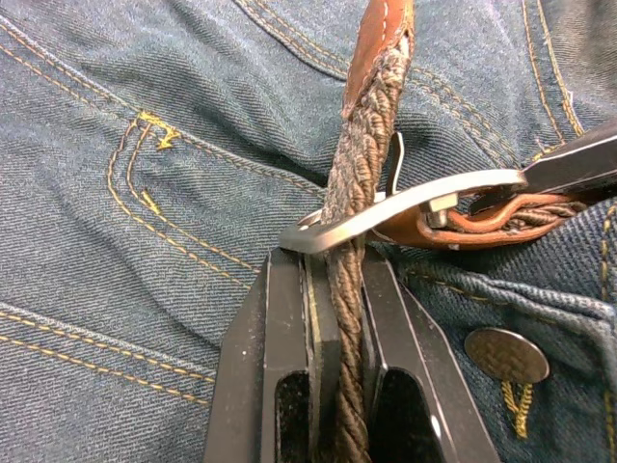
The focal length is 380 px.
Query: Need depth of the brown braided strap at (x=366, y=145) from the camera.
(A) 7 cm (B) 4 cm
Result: (A)
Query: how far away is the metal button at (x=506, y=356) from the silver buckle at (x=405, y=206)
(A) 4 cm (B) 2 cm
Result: (A)
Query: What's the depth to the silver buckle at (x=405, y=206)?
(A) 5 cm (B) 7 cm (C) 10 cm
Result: (B)
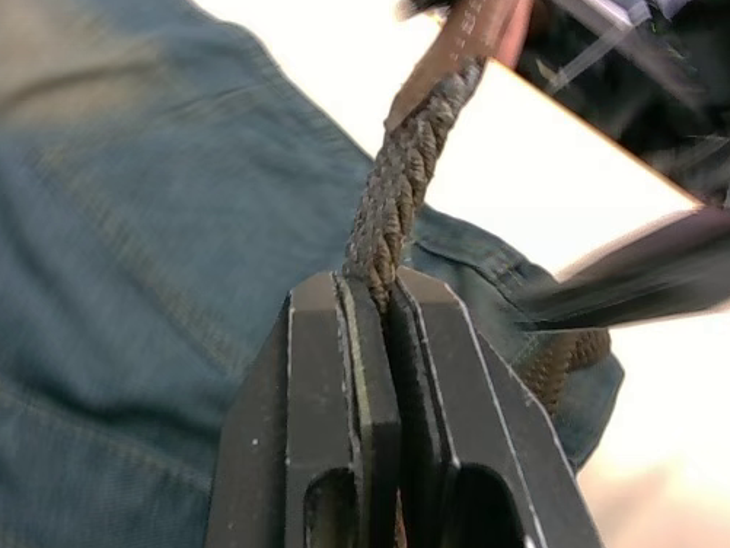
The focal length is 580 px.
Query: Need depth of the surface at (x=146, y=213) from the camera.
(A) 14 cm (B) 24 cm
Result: (B)
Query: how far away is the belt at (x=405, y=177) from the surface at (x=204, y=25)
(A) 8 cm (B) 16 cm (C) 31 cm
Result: (C)
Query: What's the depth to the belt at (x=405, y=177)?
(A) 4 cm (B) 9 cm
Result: (B)
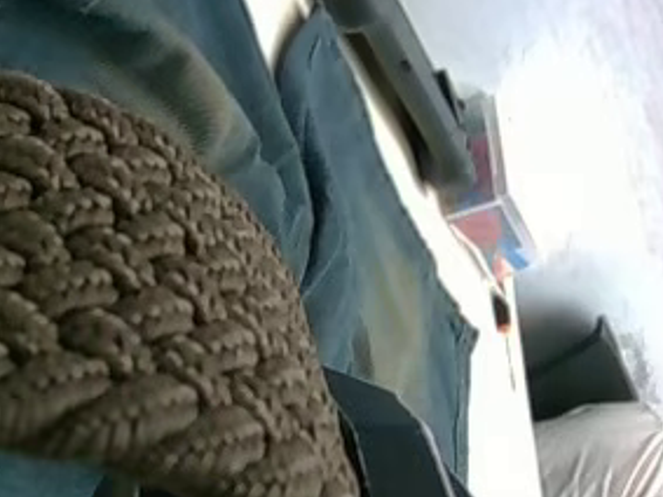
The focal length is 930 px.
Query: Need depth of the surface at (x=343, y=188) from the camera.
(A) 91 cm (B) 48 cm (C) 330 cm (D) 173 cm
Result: (B)
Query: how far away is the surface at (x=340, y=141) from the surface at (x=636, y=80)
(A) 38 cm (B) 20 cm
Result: (A)
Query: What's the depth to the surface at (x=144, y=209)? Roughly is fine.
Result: 6 cm
